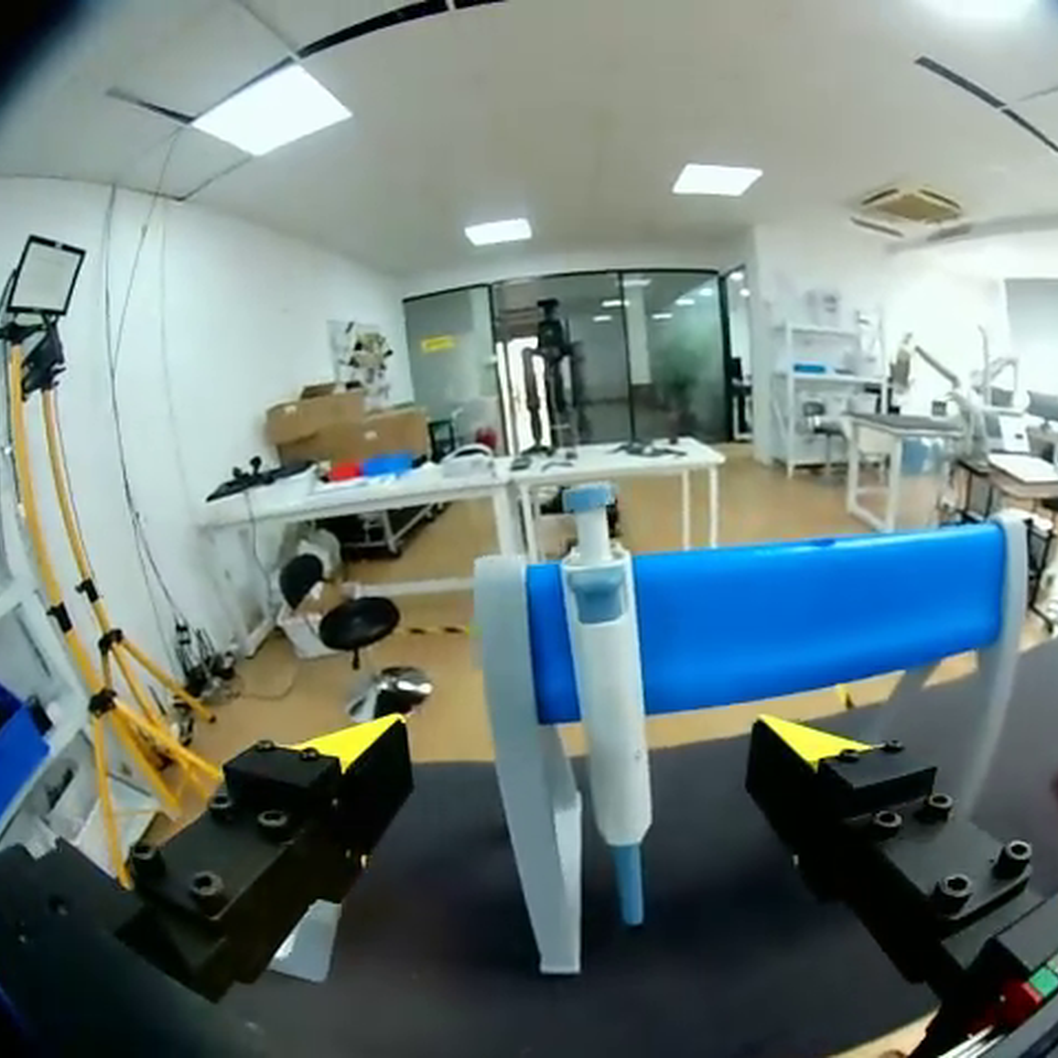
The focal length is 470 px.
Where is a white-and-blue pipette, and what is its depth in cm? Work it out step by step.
Pixel: (613, 706)
Edges: (579, 708), (643, 701)
Apparent size = √((643 - 579)² + (708 - 701)²) = 64 px
Actual size ≈ 2.3 cm
Distance = focal length · actual size / apparent size = 470 · 2.3 / 64 = 16.9 cm
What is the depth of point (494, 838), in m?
0.337
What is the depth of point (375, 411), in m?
4.252
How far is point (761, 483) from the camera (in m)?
3.929
